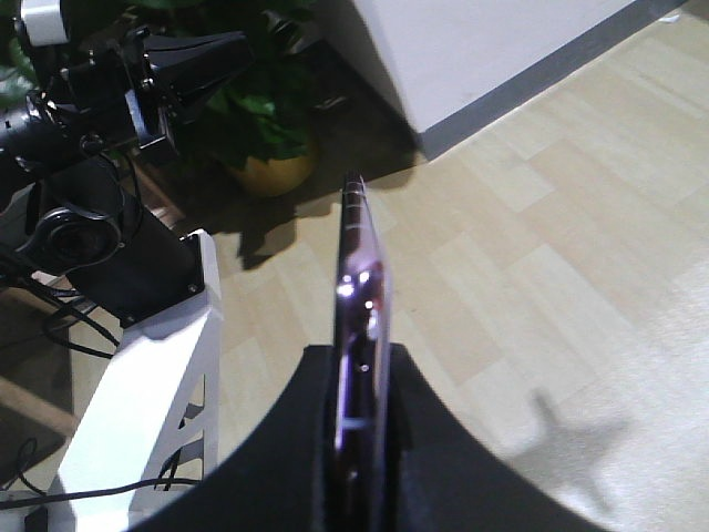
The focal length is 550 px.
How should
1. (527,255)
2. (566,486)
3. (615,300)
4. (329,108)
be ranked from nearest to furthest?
1. (566,486)
2. (615,300)
3. (527,255)
4. (329,108)

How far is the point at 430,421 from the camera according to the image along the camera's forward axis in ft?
0.280

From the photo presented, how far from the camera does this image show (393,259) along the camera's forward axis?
1.425 meters

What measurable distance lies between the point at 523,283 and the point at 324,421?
126.5cm

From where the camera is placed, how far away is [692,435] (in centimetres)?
99.4

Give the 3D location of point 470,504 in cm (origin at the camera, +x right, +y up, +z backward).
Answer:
(1.3, -3.0, -6.4)

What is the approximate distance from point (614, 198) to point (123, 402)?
1.224 metres

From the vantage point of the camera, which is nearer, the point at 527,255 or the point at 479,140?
the point at 527,255

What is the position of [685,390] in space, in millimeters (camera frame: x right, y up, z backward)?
(618, -265, -1040)

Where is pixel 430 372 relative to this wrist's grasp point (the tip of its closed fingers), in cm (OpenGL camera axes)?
(16.5, -24.4, -109.7)

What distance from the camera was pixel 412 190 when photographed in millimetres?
1578

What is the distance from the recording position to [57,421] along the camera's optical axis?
5.062 ft

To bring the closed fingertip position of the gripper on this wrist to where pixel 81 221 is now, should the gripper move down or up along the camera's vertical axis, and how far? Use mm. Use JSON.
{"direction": "up", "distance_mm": 51}

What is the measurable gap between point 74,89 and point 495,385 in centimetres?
101.5

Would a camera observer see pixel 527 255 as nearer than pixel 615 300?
No

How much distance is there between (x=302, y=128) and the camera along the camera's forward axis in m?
1.498

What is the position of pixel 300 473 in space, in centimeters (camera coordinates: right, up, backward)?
(-0.7, -2.9, -7.0)

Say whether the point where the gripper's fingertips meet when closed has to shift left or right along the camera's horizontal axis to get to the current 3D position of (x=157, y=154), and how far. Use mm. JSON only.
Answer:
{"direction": "left", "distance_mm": 141}

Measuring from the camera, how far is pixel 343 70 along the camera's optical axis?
1.964 meters

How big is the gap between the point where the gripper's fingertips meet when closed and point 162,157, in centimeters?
32.0

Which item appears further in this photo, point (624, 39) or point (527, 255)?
point (624, 39)

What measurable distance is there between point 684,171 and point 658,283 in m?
0.322

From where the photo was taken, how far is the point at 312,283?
1.510m

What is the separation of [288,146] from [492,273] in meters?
0.625

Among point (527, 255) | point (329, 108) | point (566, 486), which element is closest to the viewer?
point (566, 486)

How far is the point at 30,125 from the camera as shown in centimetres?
37.4

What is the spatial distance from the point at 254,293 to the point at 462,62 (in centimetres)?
85.0
